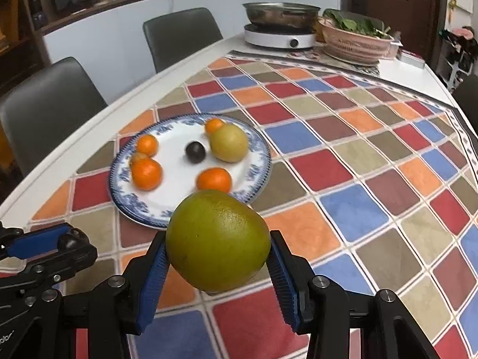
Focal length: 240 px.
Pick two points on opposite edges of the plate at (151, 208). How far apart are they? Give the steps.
Real span ≈ 21.7 cm
Edges: (110, 191), (266, 142)
Span in the image = √((266 - 110)² + (191 - 142)²) = 164 px
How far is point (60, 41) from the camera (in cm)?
68.6
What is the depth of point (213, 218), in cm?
9.4
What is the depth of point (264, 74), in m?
0.527
